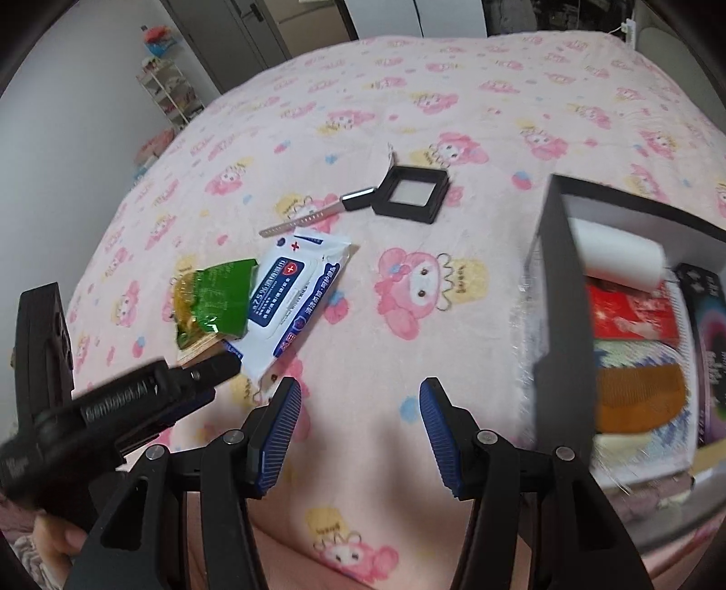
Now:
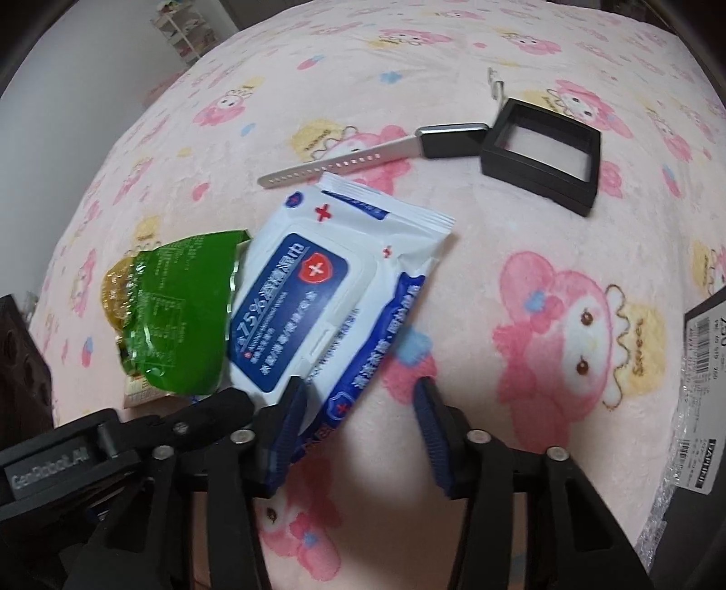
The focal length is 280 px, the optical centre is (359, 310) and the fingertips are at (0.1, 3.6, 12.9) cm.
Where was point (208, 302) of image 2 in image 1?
[238, 293]
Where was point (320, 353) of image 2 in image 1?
[291, 303]
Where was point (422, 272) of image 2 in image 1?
[338, 262]
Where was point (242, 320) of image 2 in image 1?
[255, 298]
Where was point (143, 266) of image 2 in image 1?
[200, 276]
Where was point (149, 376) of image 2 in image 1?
[206, 326]
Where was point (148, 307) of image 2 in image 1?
[206, 294]
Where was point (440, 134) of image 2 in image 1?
[352, 198]
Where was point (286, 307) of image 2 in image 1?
[276, 287]
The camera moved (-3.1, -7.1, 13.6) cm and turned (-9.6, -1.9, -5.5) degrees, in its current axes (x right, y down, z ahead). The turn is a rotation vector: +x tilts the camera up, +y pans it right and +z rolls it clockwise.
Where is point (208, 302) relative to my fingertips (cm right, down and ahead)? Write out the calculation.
Same point in image 1: (238, 293)
Lens distortion: large, but it mostly cancels out here
Without the rotation = (238, 293) rotated by (9.6, 1.9, 5.5) degrees = (250, 234)
Shift in y = 234 − 302 = -68 px
Pixels from centre = 234 − 310 = -76 px
Depth = (focal length × move down − pixels from centre × move ahead) ÷ shift = (280 × (-7.1) − (-76) × 13.6) ÷ (-68) = (-1988 − (-1033.6)) ÷ (-68) = -954.4 ÷ (-68) = 14.0 cm
Right of the camera ≈ -8.4 cm
Down from the camera ≈ -0.4 cm
From the fingertips = (right, down, depth) − fingertips = (-8.4, -0.4, 14.0) − (0.1, 3.6, 12.9) = (-8.5, -4.0, 1.1) cm
Is that point where the fingertips would close? no
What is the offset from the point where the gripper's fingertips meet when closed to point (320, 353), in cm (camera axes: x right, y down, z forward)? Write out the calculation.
Same point in image 1: (291, 303)
Lens distortion: small
Without the rotation = (291, 303) rotated by (9.6, 1.9, 5.5) degrees = (303, 250)
Shift in y = 250 − 353 = -103 px
Pixels from centre = 250 − 310 = -60 px
Depth = (focal length × move down − pixels from centre × move ahead) ÷ shift = (280 × (-7.1) − (-60) × 13.6) ÷ (-103) = (-1988 − (-816)) ÷ (-103) = -1172 ÷ (-103) = 11.4 cm
Right of the camera = (x − centre x) × depth ÷ focal length = (320 − 359) × 11.4 ÷ 280 = -1.6 cm
Down from the camera = (y − centre y) × depth ÷ focal length = (353 − 310) × 11.4 ÷ 280 = 1.8 cm
From the fingertips = (right, down, depth) − fingertips = (-1.6, 1.8, 11.4) − (0.1, 3.6, 12.9) = (-1.7, -1.8, -1.5) cm
Is that point where the fingertips would close? no
